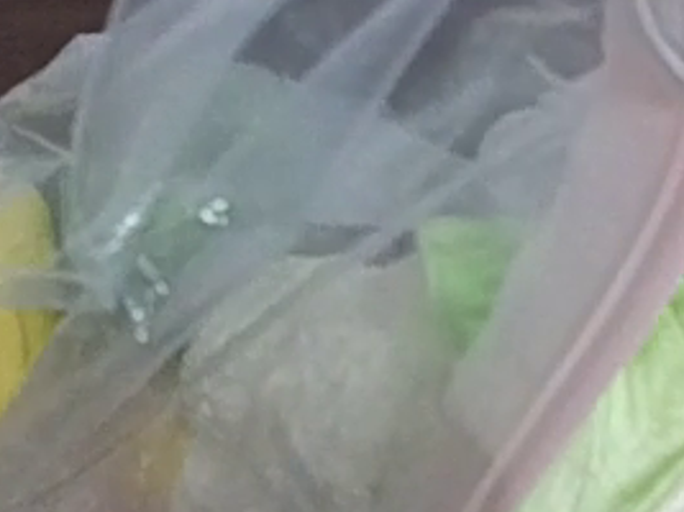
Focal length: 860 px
In terms of distance to the camera, which is greater: pixel (682, 193) or pixel (103, 21)?
Answer: Pixel (103, 21)
Distance of pixel (662, 480) from the lens?
Answer: 0.085 meters
How far off is pixel (577, 385) from whoever took this picture?
Answer: 0.070 meters
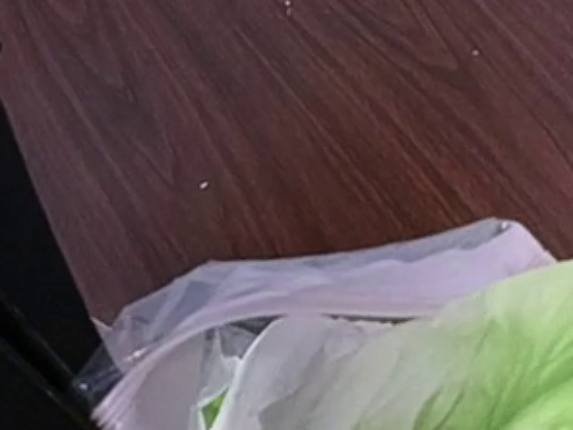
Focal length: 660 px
Distance of pixel (227, 126) from the lens?
Answer: 0.442 meters
How far off is pixel (128, 16) from whoever took this picture?
Answer: 0.505 meters
